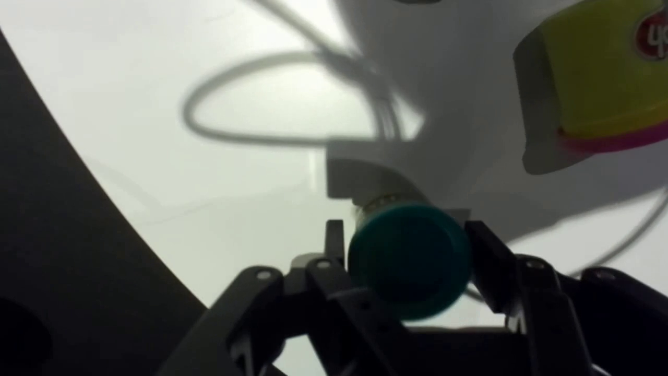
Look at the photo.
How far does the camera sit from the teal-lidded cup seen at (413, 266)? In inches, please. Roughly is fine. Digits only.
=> 7
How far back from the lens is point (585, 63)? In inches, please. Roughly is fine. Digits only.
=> 6
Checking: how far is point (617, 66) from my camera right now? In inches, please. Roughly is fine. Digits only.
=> 5
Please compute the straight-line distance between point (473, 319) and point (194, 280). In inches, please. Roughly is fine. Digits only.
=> 7
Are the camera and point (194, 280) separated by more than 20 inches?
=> no
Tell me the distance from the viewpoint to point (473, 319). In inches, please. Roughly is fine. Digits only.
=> 10
